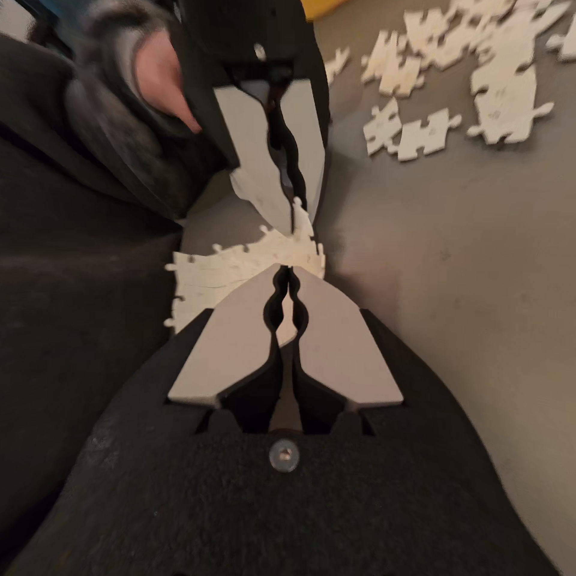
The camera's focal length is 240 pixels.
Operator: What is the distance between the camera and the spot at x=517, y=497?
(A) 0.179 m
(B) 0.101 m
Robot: B
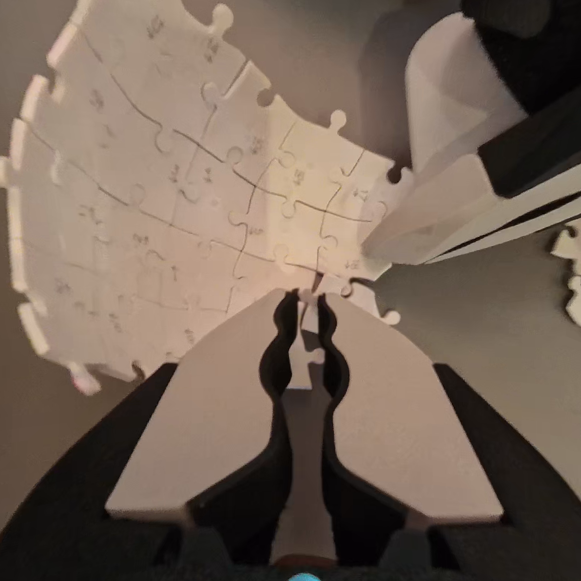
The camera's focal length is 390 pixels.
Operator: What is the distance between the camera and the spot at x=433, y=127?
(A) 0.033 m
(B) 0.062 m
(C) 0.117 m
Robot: C
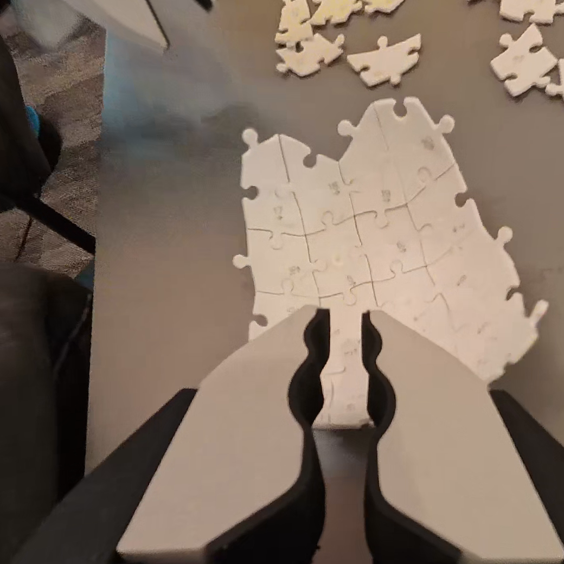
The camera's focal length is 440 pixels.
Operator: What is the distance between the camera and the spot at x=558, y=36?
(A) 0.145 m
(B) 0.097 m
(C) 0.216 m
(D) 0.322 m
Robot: C
